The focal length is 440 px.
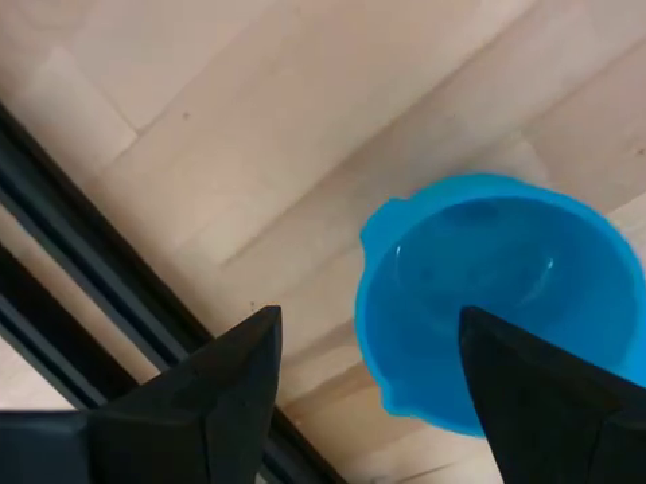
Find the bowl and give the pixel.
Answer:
(499, 316)

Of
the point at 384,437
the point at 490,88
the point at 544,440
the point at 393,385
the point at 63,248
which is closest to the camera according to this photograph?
the point at 544,440

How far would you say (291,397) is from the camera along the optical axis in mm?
202

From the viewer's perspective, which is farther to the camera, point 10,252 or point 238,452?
point 10,252

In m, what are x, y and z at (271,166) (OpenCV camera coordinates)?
(-0.020, -0.029, 0.168)

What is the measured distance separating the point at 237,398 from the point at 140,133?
0.440ft

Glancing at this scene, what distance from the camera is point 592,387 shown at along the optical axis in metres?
0.064

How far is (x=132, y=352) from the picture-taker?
0.202 m

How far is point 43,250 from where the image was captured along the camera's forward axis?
0.190 m

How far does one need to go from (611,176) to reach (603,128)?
0.70 inches

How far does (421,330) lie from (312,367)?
2.19 inches

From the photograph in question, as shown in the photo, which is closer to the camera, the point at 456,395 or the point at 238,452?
the point at 238,452

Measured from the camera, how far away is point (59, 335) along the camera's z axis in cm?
19.2

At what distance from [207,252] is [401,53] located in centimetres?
10.8

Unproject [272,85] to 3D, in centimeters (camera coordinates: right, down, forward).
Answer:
(-1.8, -5.7, 15.8)

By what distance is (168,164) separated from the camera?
173 mm

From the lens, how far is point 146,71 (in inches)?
6.41

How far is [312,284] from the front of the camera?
182mm
